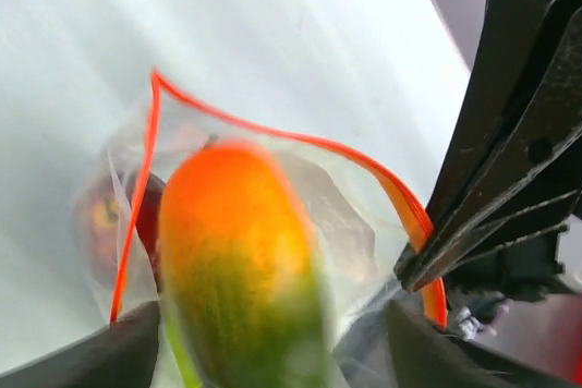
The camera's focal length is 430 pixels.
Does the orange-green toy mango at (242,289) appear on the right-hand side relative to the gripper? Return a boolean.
False
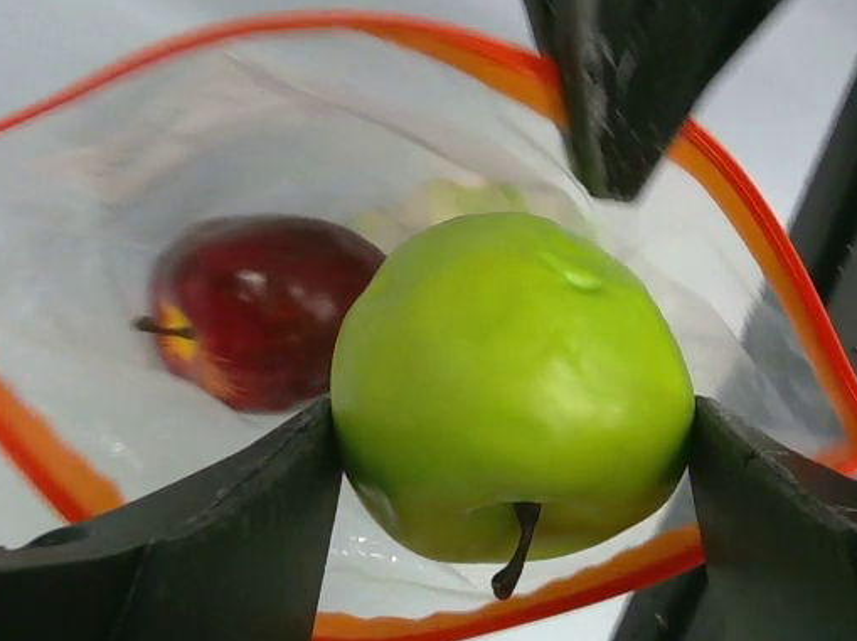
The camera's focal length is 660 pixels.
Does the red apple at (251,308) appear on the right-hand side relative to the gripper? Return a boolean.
False
